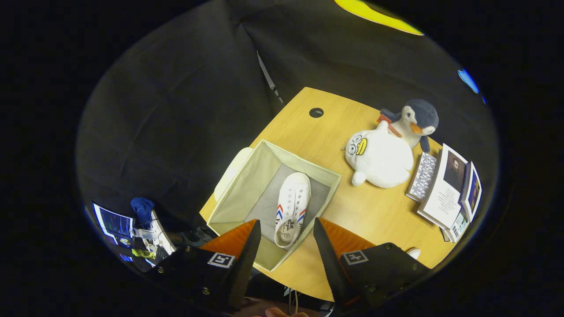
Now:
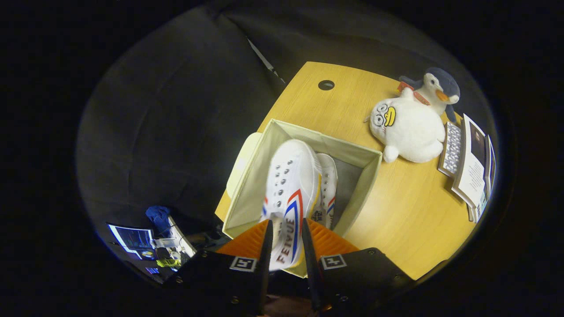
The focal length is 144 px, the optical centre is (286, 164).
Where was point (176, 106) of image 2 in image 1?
[182, 109]
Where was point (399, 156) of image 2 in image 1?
[366, 181]
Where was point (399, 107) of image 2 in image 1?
[371, 139]
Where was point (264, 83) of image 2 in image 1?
[264, 100]
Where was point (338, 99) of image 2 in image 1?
[323, 127]
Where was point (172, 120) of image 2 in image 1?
[176, 121]
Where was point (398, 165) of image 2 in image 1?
[365, 188]
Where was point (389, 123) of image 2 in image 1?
[360, 152]
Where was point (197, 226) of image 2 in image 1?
[177, 225]
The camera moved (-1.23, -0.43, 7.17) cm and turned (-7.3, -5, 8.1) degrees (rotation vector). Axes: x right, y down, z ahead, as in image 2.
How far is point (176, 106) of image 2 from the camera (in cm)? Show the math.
Same point in image 1: (182, 109)
Lens distortion: too large to triangulate
Depth by eye ≈ 47.5 cm
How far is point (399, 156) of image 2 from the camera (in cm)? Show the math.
Same point in image 1: (366, 181)
Lens distortion: too large to triangulate
Depth by eye ≈ 29.2 cm
